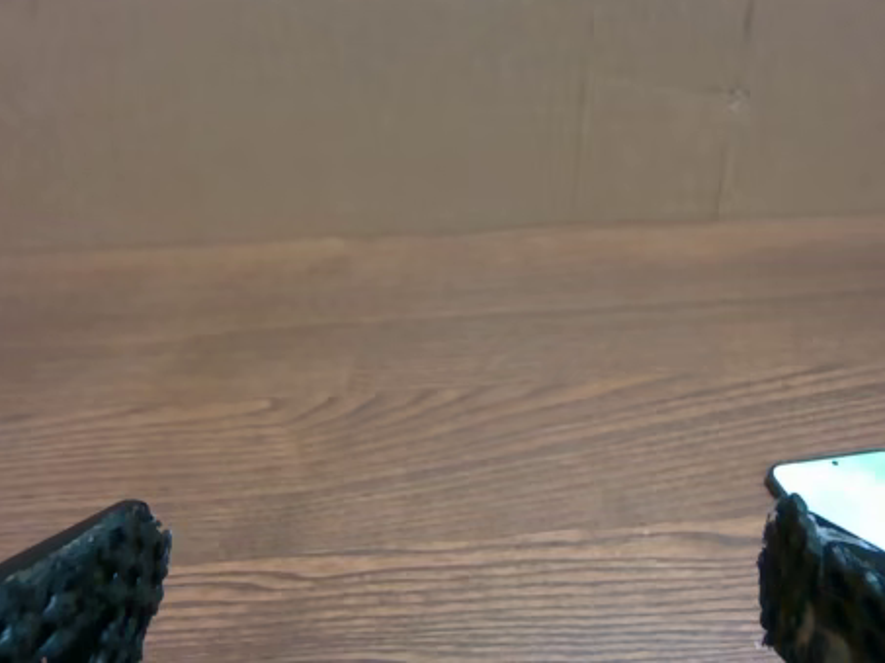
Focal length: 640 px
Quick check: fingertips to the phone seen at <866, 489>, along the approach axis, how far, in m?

0.174

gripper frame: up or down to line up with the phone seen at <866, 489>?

down

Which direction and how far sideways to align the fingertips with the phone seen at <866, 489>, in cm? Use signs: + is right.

19.9

